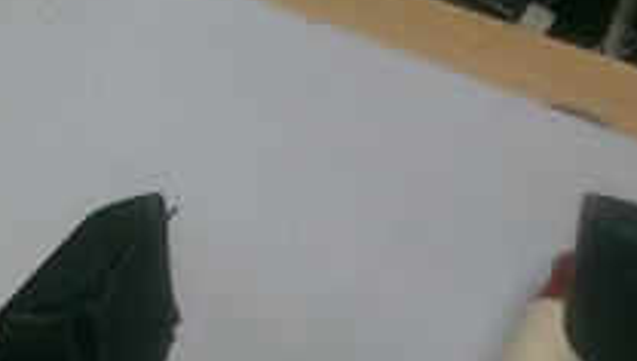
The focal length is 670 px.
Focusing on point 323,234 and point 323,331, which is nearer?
point 323,331

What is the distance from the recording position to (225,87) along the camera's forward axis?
1.110 ft

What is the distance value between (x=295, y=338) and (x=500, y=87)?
21.2cm

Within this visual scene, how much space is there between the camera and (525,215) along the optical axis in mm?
281

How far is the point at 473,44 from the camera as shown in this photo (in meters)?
0.409

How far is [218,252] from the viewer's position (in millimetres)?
261

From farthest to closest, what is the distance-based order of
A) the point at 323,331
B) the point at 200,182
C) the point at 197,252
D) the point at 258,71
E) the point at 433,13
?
the point at 433,13 > the point at 258,71 > the point at 200,182 > the point at 197,252 > the point at 323,331

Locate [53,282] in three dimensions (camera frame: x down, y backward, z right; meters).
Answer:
(0.011, -0.073, -0.029)

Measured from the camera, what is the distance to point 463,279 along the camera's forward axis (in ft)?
0.839

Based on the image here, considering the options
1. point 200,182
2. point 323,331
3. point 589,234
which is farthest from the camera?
point 200,182

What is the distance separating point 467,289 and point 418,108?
11.1cm

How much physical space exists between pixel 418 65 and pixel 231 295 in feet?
0.576

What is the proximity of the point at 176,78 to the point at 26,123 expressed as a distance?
0.075m

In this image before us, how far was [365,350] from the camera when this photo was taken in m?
0.231

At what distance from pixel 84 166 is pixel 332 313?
0.430 feet

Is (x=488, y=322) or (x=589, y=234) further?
(x=488, y=322)

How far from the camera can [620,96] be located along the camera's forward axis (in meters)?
0.377

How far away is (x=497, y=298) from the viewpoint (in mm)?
250

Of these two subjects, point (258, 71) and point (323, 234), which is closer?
point (323, 234)

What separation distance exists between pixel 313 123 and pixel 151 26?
0.401 feet

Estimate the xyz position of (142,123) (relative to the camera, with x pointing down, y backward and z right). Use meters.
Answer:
(-0.026, -0.316, -0.083)

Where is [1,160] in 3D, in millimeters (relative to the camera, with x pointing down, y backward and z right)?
(-9, -294, -140)

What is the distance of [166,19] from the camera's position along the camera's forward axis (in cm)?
38.3
